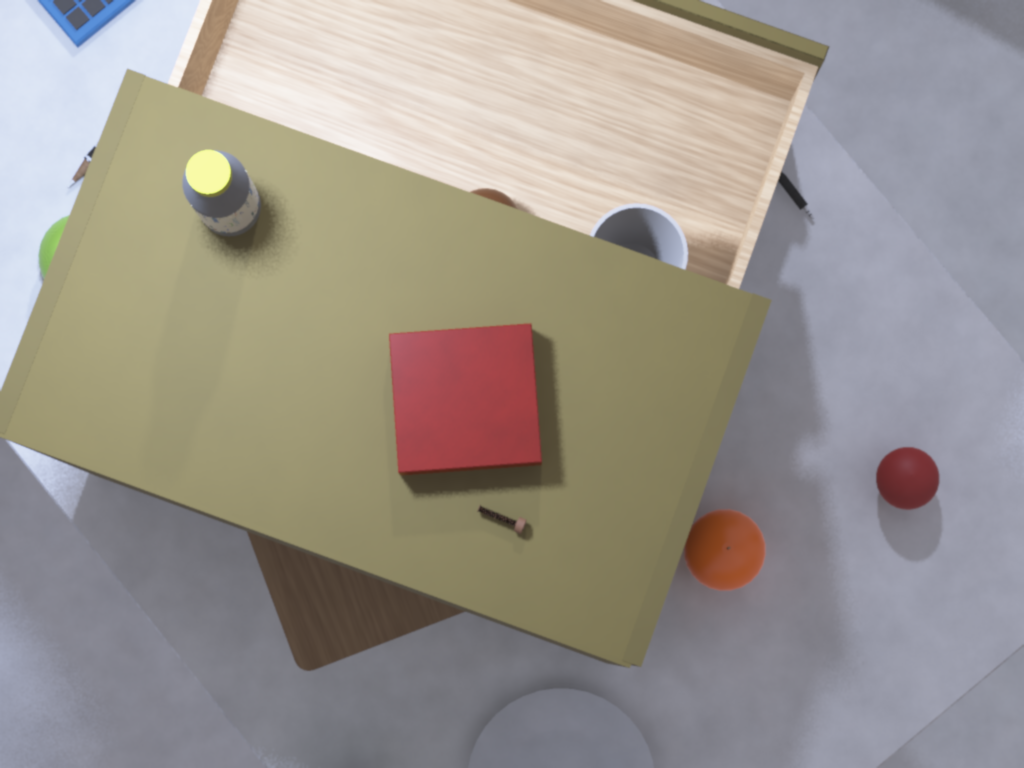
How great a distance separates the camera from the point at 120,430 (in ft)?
5.495

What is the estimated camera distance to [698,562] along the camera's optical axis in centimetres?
202.1

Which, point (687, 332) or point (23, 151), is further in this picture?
point (23, 151)

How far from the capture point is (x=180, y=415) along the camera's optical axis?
1.676 meters

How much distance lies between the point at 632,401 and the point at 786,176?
0.506 m

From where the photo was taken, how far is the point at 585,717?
2051 mm

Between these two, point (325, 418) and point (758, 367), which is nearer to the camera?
point (325, 418)

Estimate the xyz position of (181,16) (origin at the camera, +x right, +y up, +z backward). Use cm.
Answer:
(-30.8, 34.3, -213.5)

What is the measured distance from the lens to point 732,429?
6.860 feet

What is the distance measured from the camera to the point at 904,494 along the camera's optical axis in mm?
2033

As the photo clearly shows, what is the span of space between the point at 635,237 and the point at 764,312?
161mm

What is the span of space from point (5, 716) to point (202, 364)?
119.1 centimetres

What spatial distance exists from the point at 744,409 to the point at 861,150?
2.661ft

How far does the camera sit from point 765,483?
2085 mm

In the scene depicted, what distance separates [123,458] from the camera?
1673 mm

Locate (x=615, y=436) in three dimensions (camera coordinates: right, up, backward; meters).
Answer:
(0.076, -0.038, -1.674)

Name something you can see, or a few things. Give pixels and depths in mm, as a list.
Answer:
- box (465, 399): 1649 mm
- bottle (221, 192): 1581 mm
